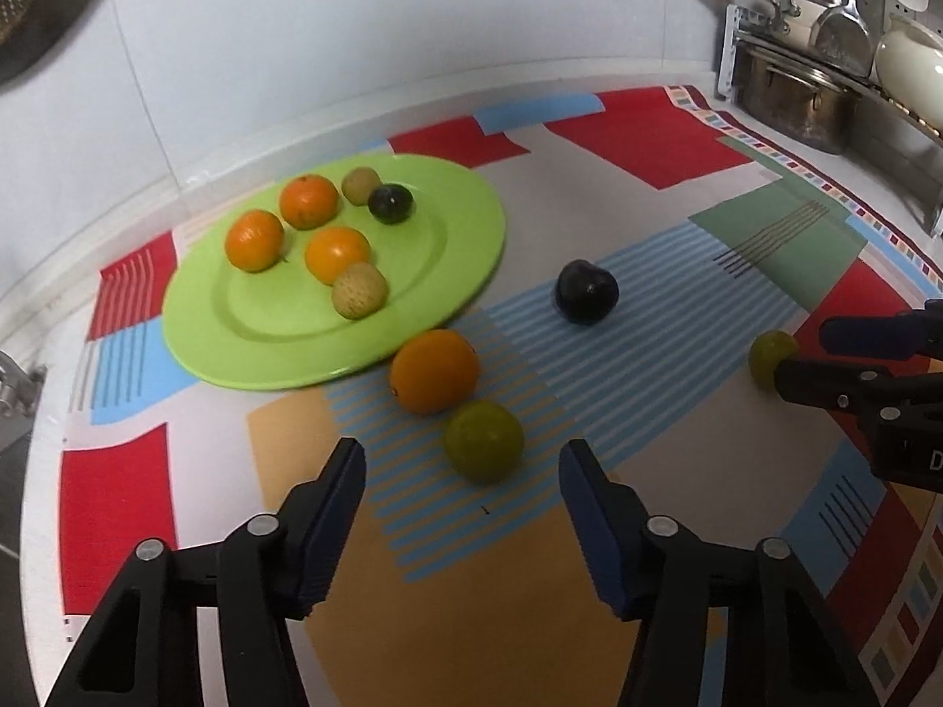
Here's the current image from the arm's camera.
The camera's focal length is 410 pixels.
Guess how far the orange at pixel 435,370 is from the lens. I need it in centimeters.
14.9 cm
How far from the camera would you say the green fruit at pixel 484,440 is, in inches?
5.2 in
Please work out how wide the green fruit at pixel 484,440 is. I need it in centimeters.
2.7 cm
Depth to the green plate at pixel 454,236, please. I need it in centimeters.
22.4 cm
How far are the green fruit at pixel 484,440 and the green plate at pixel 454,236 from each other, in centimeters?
13.0 cm
